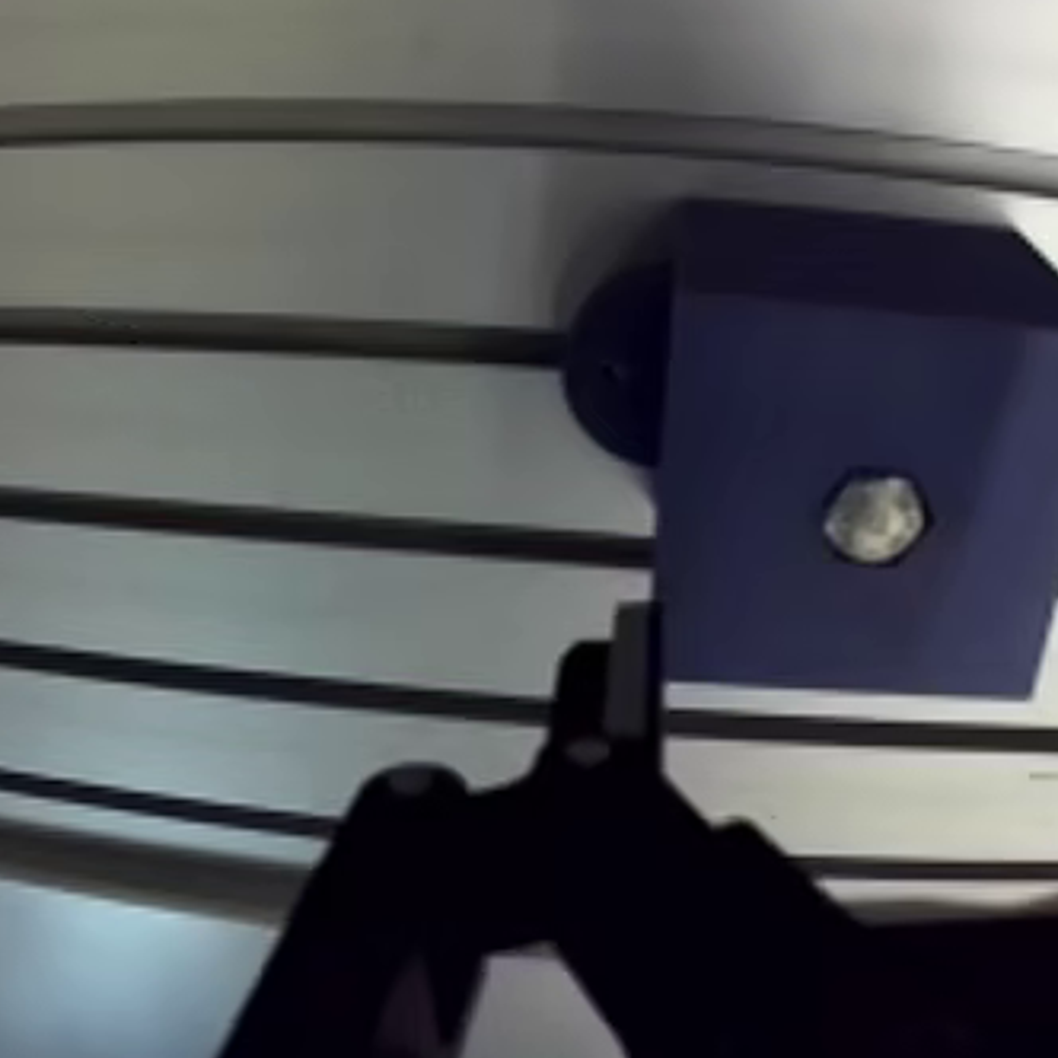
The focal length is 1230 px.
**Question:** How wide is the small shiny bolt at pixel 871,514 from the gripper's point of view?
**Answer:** 1.8 centimetres

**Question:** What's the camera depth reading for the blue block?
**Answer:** 19.5 centimetres

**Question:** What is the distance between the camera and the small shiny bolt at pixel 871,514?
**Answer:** 20.7 centimetres

